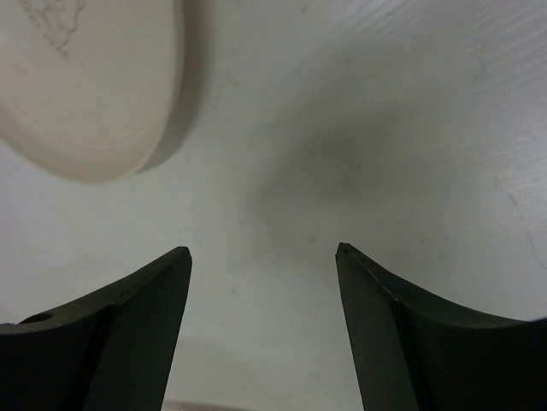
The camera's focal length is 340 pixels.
Q: Depth estimate for the spot at (236, 162), please. Reply in plain English.
A: 18.5 centimetres or so.
Q: farther from camera: the spot at (91, 46) or the spot at (46, 139)? Reply in plain English.
A: That's the spot at (46, 139).
Q: How far away from the viewer does the spot at (279, 132) sit? Reply in plain English.
A: It's about 16.4 centimetres away.
Q: If I'm looking through this camera, how far away is the spot at (220, 196)? Reply in plain English.
A: Roughly 20.4 centimetres.
Q: Based on this photo, what's the distance between the spot at (220, 196) and the spot at (91, 46)? Reply in plain English.
A: Close to 10.7 centimetres.
Q: Estimate the camera's range to the spot at (80, 128). Reply in plain English.
A: The spot at (80, 128) sits about 21.7 centimetres away.
